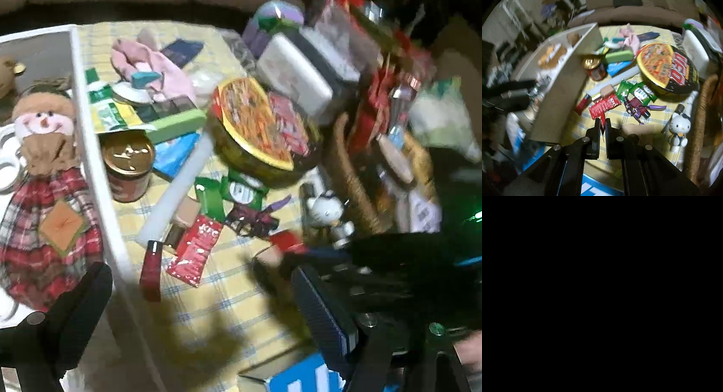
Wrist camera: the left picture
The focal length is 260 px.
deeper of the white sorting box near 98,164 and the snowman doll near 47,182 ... snowman doll
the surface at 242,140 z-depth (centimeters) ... 29.1
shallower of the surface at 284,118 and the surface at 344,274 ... surface at 344,274
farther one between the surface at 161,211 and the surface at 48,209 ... surface at 161,211
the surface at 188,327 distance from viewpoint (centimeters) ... 22.3
